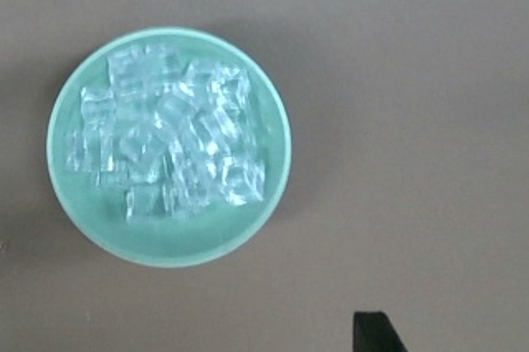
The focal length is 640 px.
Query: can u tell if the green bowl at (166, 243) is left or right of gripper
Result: Left.
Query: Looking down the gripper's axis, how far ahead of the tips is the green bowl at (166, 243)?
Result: Approximately 0.208 m.
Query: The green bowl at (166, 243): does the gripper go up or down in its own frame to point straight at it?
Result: Down.
